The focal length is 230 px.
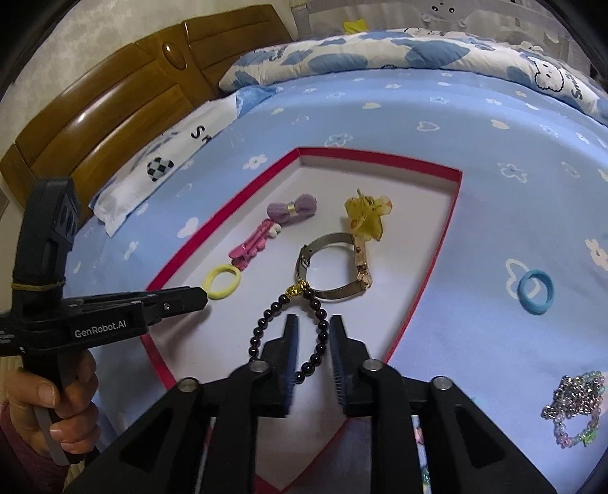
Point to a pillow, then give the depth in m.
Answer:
(152, 171), 0.454 m

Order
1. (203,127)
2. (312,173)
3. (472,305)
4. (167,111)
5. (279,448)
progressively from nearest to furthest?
(279,448)
(472,305)
(312,173)
(203,127)
(167,111)

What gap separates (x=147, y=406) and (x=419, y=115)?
511mm

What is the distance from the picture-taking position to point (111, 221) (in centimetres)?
40.1

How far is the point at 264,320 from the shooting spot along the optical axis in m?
0.16

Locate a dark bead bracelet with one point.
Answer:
[322, 325]

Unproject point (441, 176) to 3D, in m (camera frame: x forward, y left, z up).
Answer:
(0.188, -0.128, 0.080)

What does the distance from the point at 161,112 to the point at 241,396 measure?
1.05 meters

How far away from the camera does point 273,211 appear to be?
0.21 m

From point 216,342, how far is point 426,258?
0.17 m

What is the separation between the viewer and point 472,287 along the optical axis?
0.442 feet

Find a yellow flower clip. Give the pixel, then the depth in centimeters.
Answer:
(367, 217), 17.6 centimeters

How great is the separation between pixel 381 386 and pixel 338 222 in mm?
162

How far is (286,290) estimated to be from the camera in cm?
16.2

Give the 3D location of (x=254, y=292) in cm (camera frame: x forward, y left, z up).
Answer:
(18.6, 4.4, -2.6)

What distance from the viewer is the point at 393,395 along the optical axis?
0.06m

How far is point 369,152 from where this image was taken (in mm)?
228

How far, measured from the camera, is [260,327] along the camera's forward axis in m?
0.16

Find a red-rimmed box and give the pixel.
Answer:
[405,266]

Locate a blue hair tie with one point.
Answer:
(536,291)

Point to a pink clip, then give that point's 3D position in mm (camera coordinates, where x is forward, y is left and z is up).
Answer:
(253, 243), at (210, 51, 15)

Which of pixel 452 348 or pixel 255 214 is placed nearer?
pixel 452 348

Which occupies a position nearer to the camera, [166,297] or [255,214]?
[166,297]
